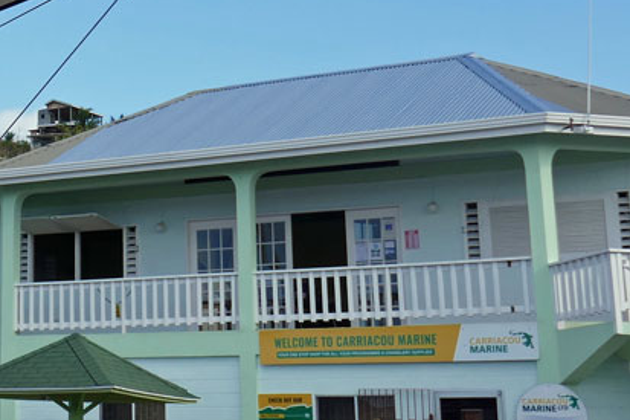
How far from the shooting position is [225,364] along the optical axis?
17456 mm

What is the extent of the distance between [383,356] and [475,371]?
1234 mm

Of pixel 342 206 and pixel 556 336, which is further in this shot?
pixel 342 206

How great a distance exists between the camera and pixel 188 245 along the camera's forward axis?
19.6 metres

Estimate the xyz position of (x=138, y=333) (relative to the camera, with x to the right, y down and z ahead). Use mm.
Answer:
(-2626, 1834, 17930)

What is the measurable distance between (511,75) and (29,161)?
788cm

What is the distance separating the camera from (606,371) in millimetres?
16212

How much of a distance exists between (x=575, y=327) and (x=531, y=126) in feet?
8.67

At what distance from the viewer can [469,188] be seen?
1840 cm

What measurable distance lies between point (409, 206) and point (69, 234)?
19.8 feet

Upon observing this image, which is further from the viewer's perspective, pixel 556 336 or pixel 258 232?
pixel 258 232

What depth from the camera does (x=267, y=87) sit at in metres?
22.1

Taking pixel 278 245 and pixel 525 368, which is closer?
pixel 525 368

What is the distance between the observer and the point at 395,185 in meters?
18.8

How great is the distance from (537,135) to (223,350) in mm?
5260

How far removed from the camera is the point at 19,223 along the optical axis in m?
19.0

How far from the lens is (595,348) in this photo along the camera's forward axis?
50.6ft

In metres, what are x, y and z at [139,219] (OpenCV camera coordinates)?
(-2.90, 0.15, 20.00)

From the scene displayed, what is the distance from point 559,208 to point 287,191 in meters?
4.15

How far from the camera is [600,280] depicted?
15.5 metres

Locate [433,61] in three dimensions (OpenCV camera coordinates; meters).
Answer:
(2.01, -2.52, 21.08)
